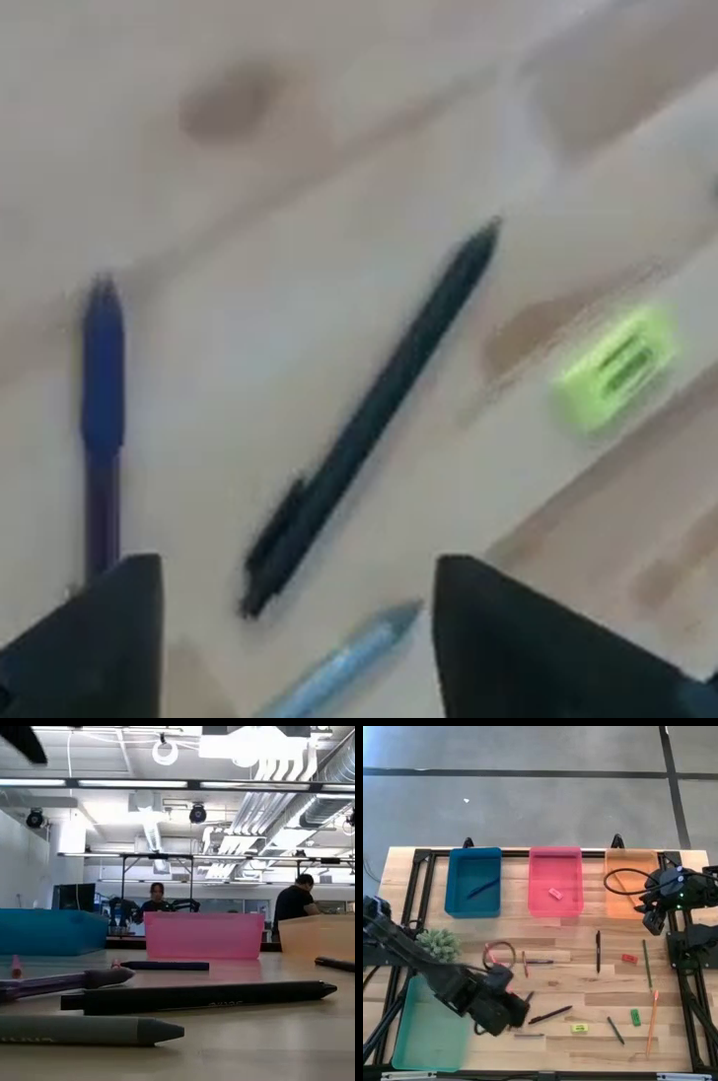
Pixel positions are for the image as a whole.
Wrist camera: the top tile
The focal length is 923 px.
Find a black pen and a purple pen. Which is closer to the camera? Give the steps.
Black pen: pixel (367, 421), depth ≈ 27.4 cm
Purple pen: pixel (103, 435), depth ≈ 24.6 cm
Comparison: 24.6 < 27.4
Closer: purple pen
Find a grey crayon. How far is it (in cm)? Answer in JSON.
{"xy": [293, 711], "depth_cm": 26.5}
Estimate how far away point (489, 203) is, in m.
0.296
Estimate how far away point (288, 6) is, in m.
0.269
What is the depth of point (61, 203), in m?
0.244
